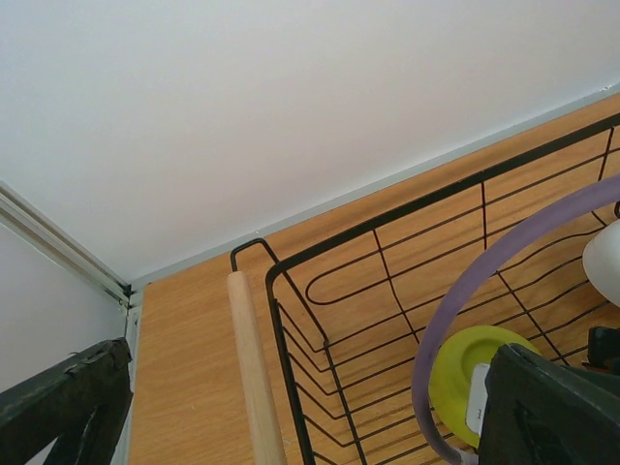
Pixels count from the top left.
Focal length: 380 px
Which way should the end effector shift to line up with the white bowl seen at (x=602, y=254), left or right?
right
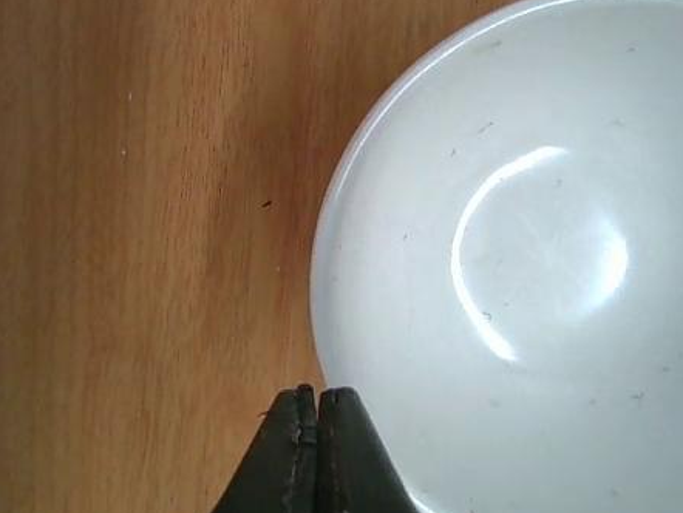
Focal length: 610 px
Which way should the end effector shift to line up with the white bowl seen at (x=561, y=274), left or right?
right
